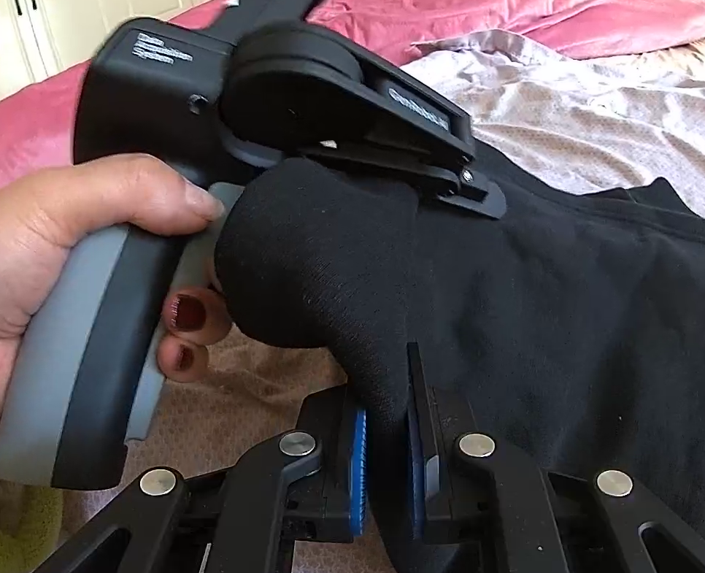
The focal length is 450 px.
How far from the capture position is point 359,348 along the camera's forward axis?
0.312 feet

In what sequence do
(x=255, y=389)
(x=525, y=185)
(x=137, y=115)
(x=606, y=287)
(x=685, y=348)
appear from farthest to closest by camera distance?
1. (x=525, y=185)
2. (x=255, y=389)
3. (x=606, y=287)
4. (x=685, y=348)
5. (x=137, y=115)

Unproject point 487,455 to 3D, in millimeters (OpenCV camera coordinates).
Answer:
(24, 31, 74)

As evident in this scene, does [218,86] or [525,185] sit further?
[525,185]

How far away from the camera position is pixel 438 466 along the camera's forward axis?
0.076 meters

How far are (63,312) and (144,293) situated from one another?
23 millimetres

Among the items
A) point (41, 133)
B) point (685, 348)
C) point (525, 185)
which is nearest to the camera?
point (685, 348)

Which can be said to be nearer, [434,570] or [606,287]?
[434,570]

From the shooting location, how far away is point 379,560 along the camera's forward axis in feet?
0.412

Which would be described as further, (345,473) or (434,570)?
(434,570)

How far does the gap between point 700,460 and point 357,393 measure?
109mm

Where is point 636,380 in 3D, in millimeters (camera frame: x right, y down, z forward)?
(97, 35, 131)

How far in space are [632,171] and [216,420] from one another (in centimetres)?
30.8

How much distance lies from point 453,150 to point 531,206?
0.117 meters

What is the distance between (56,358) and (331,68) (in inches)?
3.99

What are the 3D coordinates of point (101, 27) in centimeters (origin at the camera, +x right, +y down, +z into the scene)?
(-111.6, -107.7, 147.8)

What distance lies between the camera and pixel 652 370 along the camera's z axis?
0.131 meters

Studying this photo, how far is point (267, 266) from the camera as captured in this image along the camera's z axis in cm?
9.4

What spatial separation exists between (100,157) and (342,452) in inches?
4.10

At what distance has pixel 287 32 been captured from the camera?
97 mm

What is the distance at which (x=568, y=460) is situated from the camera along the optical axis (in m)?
0.120

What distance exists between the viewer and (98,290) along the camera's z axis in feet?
0.342

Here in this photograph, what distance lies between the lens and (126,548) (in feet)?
0.190
